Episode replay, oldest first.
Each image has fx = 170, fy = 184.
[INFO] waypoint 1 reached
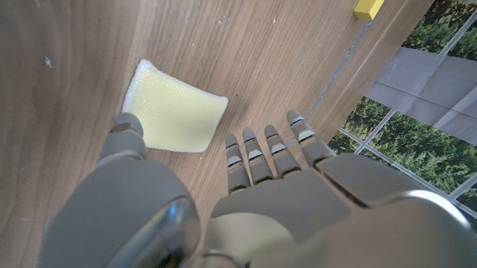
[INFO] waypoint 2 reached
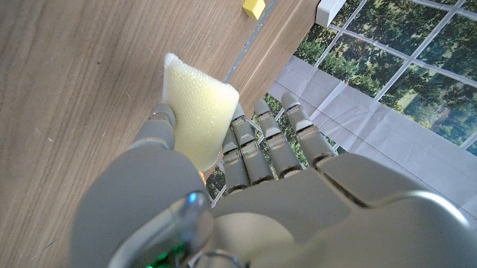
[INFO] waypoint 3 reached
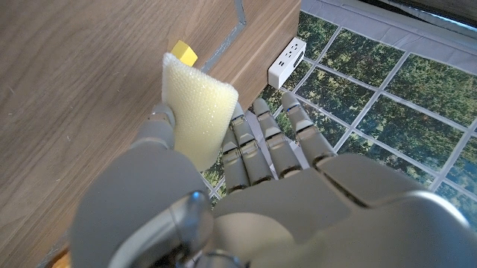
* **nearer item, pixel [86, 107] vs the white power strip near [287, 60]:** Pixel [86, 107].
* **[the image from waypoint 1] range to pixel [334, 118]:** 0.490 metres.
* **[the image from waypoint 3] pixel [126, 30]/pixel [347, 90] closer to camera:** Pixel [126, 30].
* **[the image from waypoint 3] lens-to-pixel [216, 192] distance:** 0.511 metres.
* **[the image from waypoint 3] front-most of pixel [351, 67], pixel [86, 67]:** Pixel [86, 67].
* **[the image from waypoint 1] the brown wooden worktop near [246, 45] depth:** 0.194 metres.
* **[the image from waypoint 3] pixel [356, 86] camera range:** 0.496 metres.
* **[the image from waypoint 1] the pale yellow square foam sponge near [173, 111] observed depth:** 0.179 metres.
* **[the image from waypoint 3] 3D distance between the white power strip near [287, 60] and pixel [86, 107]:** 0.497 metres.
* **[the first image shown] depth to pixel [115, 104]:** 0.152 metres.
